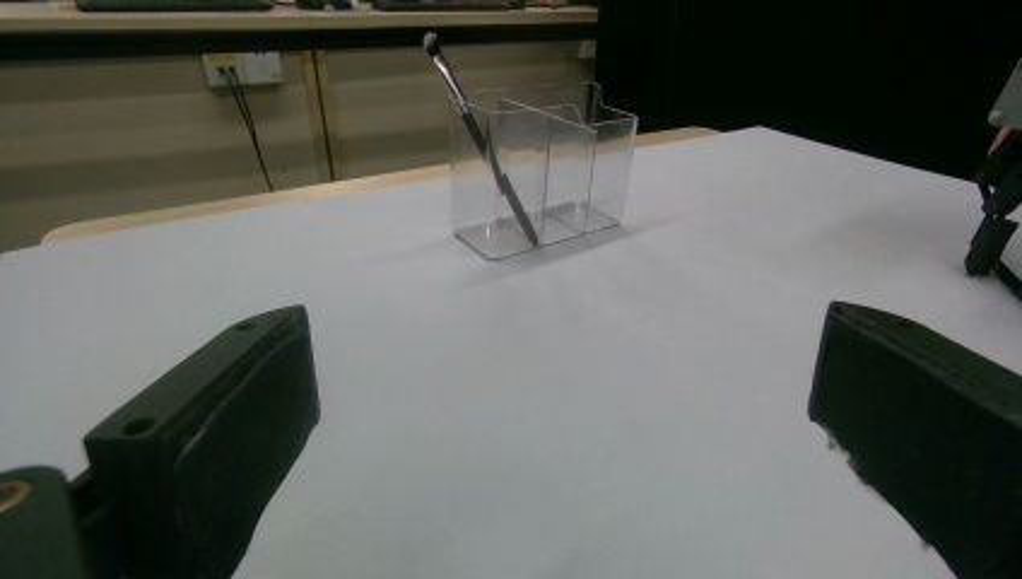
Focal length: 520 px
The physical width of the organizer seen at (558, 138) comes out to 13 cm.
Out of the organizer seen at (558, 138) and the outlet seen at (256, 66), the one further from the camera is the outlet.
